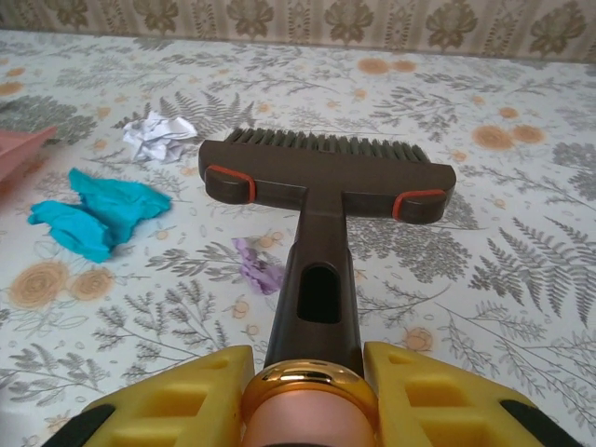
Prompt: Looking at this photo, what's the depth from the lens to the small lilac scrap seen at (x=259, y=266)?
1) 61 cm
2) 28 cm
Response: 2

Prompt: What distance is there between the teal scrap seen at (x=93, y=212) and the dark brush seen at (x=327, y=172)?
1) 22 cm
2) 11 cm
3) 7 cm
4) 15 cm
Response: 1

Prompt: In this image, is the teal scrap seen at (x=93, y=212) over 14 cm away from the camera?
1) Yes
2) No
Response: 1

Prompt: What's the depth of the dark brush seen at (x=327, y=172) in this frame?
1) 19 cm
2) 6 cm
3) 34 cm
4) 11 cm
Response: 1

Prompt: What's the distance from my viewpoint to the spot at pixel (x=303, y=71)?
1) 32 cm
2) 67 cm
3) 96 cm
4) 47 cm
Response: 4

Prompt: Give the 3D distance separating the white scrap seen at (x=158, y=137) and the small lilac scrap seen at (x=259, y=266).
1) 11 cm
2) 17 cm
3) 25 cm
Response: 2

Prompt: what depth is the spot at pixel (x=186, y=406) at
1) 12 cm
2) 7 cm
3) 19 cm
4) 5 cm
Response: 2

